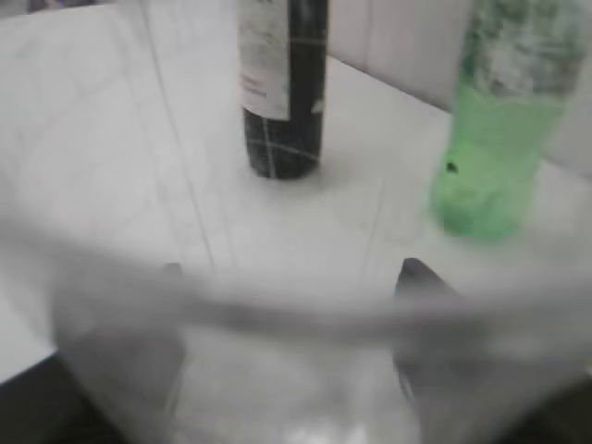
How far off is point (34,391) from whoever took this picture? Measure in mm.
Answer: about 66 millimeters
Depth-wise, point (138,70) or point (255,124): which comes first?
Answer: point (255,124)
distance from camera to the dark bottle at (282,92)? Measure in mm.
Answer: about 288 millimeters
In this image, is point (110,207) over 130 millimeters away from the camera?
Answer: yep
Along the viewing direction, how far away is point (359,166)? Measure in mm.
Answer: about 349 millimeters
